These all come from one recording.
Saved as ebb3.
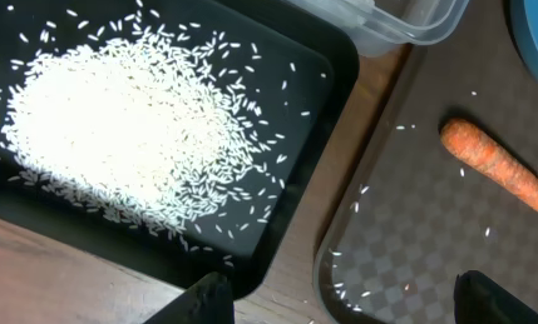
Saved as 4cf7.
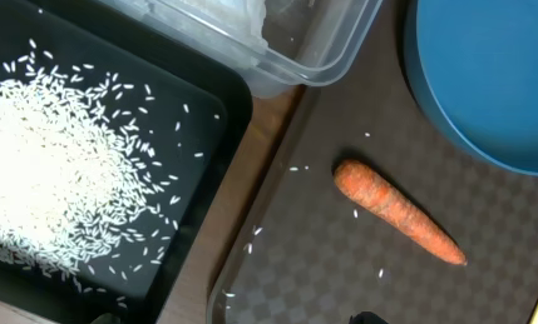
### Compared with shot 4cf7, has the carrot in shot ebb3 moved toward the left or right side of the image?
Right

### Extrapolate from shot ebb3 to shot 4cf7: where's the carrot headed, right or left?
Left

